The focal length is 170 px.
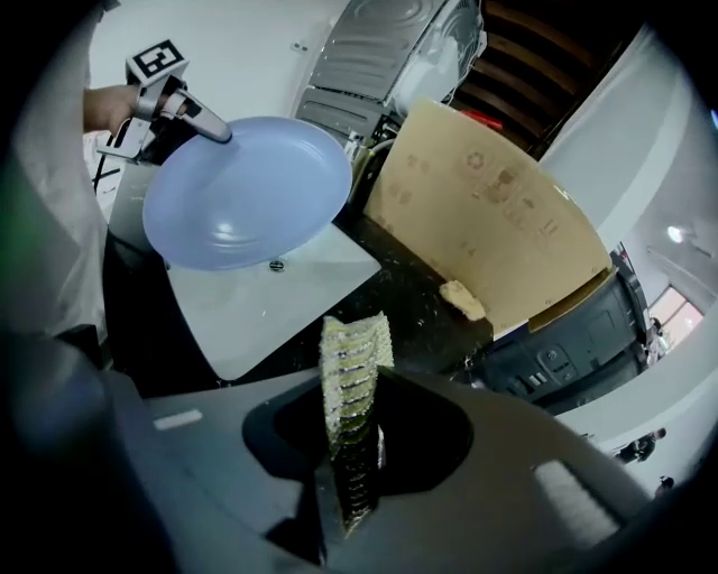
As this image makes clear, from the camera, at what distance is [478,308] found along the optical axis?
29.5 centimetres

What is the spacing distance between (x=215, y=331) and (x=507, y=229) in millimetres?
470

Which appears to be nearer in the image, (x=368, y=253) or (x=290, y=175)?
(x=290, y=175)

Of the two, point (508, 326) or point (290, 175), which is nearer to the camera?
point (290, 175)

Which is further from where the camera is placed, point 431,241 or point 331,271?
point 431,241

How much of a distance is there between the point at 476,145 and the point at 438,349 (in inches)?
13.90

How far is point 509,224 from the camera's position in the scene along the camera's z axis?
0.245m

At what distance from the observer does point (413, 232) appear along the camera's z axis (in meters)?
0.377

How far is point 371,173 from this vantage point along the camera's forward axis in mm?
378

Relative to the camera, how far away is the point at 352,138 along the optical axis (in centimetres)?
28.6

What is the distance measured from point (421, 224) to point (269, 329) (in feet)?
1.145

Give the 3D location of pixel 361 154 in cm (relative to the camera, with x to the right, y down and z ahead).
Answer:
(-0.2, -27.1, 30.7)

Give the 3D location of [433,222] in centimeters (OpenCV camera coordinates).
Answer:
(15.2, -12.9, 33.7)

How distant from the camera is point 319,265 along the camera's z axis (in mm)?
267

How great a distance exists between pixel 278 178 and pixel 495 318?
523 millimetres

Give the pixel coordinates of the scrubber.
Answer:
(350, 394)

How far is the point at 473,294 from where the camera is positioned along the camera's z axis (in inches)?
14.16

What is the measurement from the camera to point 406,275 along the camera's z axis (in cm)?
32.0
